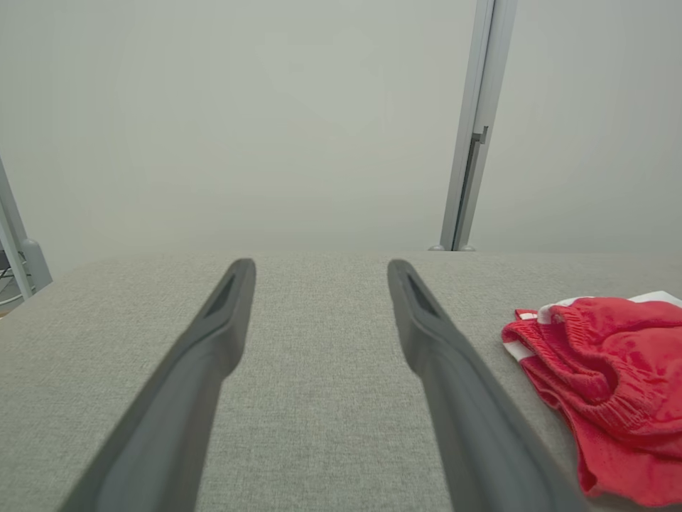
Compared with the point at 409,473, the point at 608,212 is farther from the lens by 22.2 inches.
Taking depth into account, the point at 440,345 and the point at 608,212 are 36.0 inches apart.
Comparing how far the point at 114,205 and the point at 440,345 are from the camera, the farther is the point at 114,205.
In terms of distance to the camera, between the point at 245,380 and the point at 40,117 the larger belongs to the point at 40,117.
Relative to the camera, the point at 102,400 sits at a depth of 9.9 inches.
